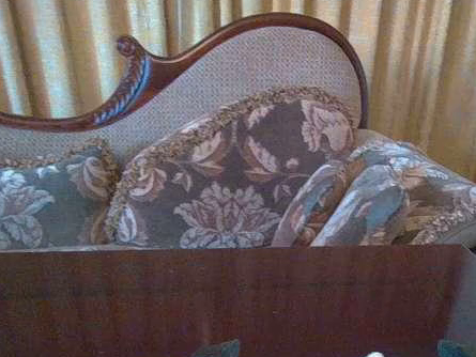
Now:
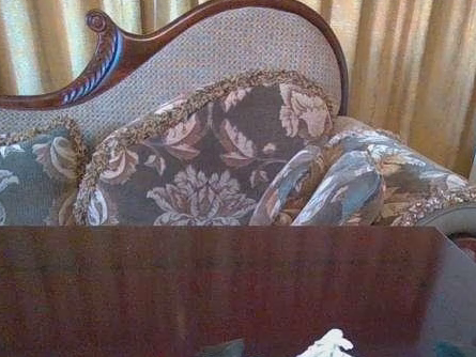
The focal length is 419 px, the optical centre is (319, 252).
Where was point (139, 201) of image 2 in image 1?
[167, 217]
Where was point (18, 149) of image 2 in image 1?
[54, 169]
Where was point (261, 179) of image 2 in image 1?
[284, 193]
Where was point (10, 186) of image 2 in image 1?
[46, 205]
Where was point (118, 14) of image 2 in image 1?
[145, 38]
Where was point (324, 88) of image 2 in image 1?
[345, 102]
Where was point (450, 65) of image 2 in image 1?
[469, 75]
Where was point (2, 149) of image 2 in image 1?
[39, 170]
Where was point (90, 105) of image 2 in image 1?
[120, 125]
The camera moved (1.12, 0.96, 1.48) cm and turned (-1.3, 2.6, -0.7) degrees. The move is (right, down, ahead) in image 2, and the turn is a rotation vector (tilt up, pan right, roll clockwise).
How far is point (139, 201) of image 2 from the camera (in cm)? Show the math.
In image 1: (167, 217)
Lens distortion: small
Without the rotation = (167, 217) rotated by (1.3, -2.6, 0.7) degrees = (145, 205)
Parallax in x = 145 - 139 = 6 px, too small to triangulate
Depth by eye: about 116.5 cm
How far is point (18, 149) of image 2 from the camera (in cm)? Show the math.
In image 1: (54, 169)
Lens distortion: small
Without the rotation = (54, 169) rotated by (1.3, -2.6, 0.7) degrees = (26, 153)
Parallax in x = 26 - 18 = 8 px, too small to triangulate
Depth by eye: about 111.9 cm
